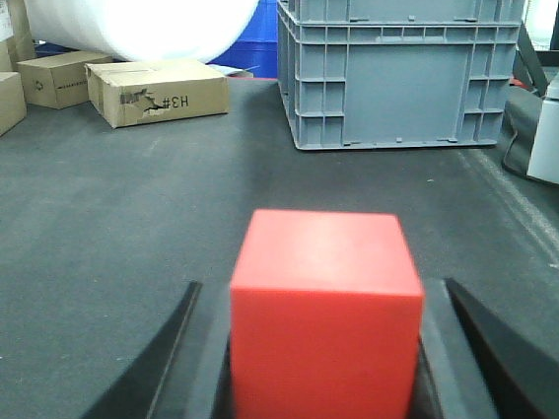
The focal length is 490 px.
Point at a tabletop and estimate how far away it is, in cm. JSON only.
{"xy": [117, 246], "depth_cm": 59.6}
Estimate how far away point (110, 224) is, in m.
0.644
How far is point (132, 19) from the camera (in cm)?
114.8
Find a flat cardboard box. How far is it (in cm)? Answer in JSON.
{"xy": [158, 93], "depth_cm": 100.4}
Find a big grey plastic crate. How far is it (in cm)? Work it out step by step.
Position in the image: (393, 59)
Endpoints: (386, 147), (397, 26)
Size in pixels = √((397 − 386)² + (147 − 26)²) = 121 px
True size ≈ 21.2 cm
Distance from the camera = focal length × true size ÷ size in pixels = 490 × 21.2 ÷ 121 = 85.9 cm
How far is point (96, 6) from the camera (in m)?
1.105
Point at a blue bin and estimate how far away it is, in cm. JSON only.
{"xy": [258, 29], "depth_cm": 157.8}
